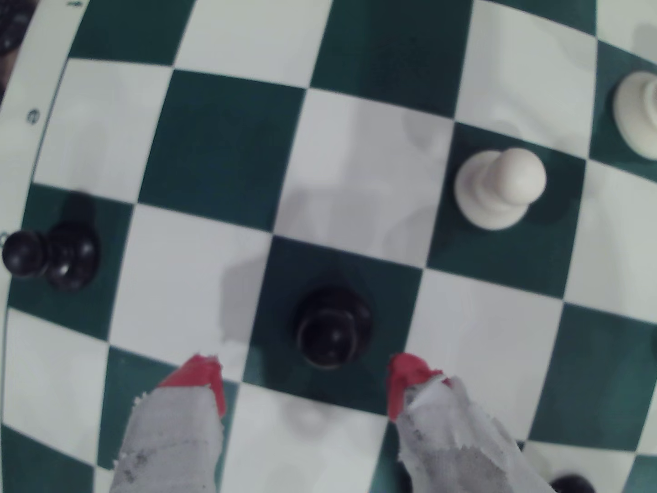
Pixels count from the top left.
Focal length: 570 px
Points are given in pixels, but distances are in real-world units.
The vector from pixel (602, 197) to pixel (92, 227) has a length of 134 mm.
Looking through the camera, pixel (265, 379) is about 134 mm away.
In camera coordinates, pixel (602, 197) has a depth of 131 mm.
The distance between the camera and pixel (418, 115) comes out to 134 mm.
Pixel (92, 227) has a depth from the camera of 138 mm.
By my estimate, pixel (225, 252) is 135 mm from the camera.
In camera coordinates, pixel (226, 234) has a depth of 136 mm.
